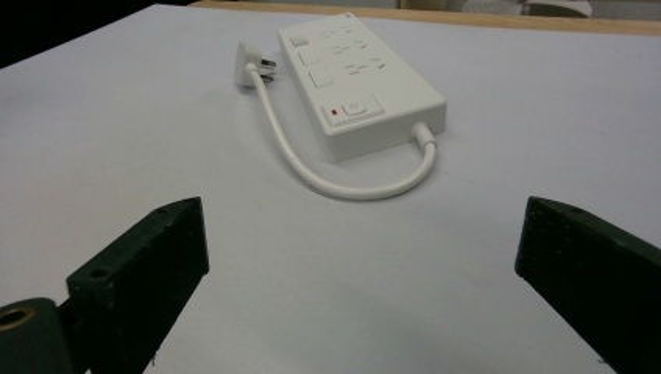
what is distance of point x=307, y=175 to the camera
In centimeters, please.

21.7 cm

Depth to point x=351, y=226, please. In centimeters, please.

19.2 cm

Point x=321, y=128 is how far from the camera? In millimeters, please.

227 mm

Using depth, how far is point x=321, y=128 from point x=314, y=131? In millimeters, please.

39 mm

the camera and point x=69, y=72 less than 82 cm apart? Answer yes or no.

yes

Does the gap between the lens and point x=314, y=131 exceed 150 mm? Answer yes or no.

yes

